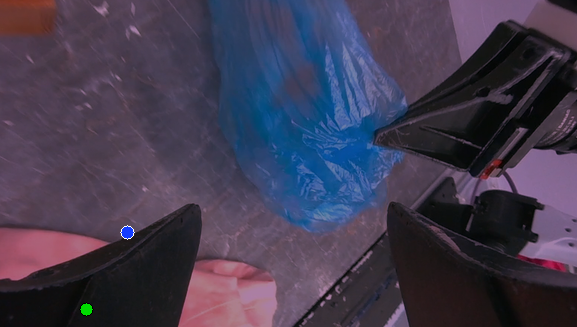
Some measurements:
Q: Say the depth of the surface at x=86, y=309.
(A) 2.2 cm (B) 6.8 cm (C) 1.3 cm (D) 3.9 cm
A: B
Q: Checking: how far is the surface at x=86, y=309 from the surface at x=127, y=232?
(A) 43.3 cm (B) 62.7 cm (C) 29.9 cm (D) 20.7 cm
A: D
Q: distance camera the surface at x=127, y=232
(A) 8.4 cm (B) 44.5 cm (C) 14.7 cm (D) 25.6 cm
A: D
